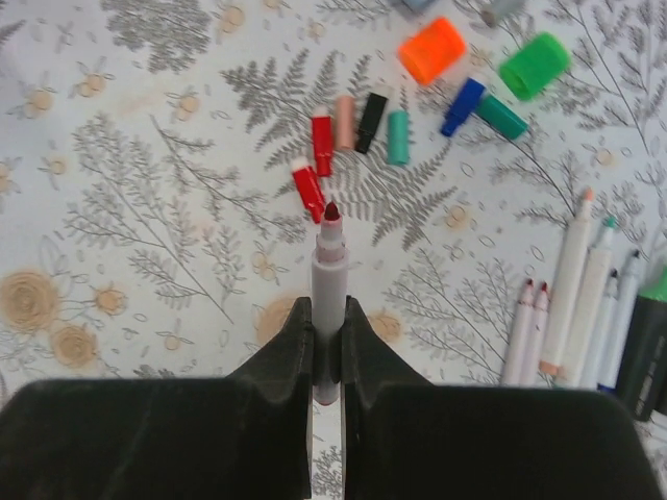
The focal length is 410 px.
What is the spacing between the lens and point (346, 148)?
241 mm

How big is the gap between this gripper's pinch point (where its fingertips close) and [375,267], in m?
0.11

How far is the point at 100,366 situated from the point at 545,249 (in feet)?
0.95

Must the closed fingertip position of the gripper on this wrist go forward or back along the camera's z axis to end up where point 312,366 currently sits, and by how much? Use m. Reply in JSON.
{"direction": "back", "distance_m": 0.059}

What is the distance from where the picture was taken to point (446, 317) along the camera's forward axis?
25.2 centimetres

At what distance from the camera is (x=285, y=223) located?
0.827 ft

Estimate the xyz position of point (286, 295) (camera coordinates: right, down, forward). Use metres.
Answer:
(-0.030, 0.025, 0.254)

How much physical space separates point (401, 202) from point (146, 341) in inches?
7.18

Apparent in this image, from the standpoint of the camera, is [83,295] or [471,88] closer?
[471,88]

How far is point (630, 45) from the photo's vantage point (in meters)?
0.24

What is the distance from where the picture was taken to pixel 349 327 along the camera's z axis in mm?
110

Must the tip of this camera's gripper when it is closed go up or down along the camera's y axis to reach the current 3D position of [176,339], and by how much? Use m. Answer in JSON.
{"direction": "down", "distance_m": 0.034}

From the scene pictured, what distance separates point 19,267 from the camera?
0.26m

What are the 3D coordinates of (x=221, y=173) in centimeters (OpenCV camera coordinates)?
(-6.9, -5.0, 25.2)

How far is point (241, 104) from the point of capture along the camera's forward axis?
250 millimetres

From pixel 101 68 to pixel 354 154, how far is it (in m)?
0.17

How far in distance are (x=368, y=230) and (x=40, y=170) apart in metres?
0.21

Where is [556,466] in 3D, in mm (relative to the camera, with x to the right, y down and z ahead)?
(17, 16, 31)

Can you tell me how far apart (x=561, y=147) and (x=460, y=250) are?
0.09 metres

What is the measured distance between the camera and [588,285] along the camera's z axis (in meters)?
0.24

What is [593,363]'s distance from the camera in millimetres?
239

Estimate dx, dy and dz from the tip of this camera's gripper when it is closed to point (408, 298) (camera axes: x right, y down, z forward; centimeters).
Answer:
(4.7, 0.8, 10.3)

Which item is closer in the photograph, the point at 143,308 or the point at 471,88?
the point at 471,88

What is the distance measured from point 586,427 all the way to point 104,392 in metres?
0.04
